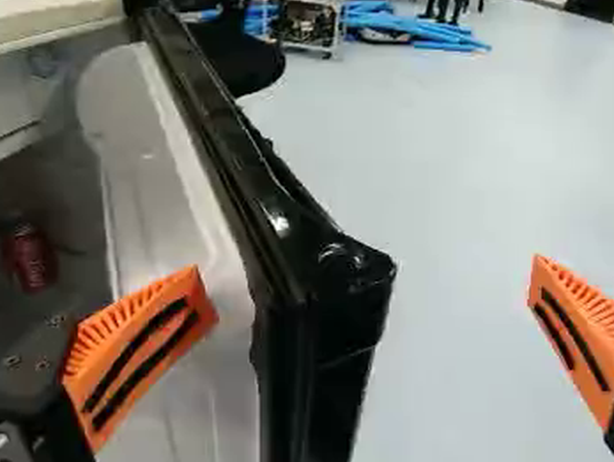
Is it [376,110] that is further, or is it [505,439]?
[376,110]

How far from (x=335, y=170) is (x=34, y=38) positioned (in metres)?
1.387

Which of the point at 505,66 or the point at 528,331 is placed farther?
the point at 505,66

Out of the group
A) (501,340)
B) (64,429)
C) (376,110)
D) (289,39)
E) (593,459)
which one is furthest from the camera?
(289,39)

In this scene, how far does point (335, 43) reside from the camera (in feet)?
9.590

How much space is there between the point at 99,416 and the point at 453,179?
173.9 centimetres

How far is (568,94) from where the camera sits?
276.9cm

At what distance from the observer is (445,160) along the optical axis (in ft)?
6.061

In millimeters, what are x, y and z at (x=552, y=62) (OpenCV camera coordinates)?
(2233, -1520, 3434)

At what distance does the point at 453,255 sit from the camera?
1.336m

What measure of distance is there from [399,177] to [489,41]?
3.060 metres

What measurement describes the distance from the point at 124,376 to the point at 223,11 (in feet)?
5.896

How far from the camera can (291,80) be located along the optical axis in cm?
256.3

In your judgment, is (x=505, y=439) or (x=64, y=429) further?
(x=505, y=439)

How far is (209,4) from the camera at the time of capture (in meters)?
1.570

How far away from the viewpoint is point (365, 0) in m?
3.680

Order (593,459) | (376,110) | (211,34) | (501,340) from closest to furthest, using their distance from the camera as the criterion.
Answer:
(593,459)
(501,340)
(211,34)
(376,110)

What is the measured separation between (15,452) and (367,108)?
2319 mm

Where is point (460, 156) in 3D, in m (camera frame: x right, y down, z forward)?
(0.722, -0.347, 1.888)

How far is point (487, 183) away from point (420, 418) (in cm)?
111.4

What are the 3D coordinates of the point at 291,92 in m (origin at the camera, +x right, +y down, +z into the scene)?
(-0.093, -0.798, 2.390)

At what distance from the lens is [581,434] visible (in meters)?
0.905

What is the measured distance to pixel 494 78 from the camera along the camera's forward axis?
2.921 metres
